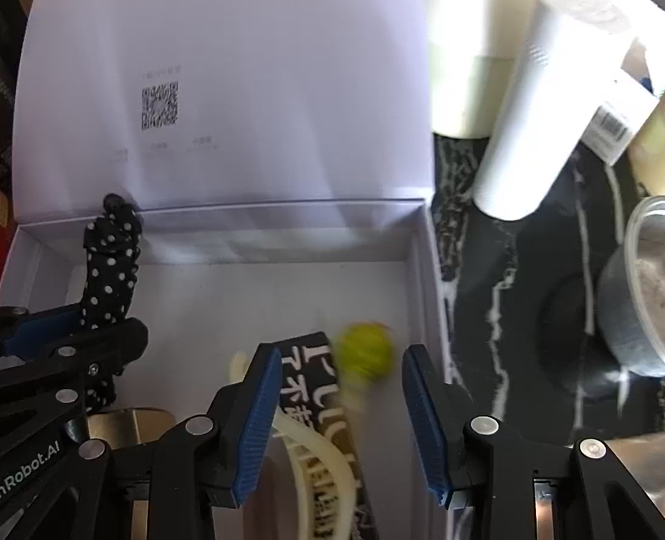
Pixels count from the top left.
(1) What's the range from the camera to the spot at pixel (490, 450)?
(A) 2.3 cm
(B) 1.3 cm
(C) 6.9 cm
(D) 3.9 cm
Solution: (C) 6.9 cm
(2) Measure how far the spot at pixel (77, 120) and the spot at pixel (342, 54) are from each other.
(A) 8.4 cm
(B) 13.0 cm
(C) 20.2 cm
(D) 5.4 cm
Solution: (B) 13.0 cm
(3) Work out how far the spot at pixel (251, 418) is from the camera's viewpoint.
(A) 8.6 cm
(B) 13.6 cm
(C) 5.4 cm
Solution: (A) 8.6 cm
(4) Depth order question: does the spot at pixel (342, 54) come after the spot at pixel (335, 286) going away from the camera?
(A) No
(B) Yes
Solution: (A) No
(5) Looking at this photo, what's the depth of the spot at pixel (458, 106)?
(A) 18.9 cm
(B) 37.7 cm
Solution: (A) 18.9 cm
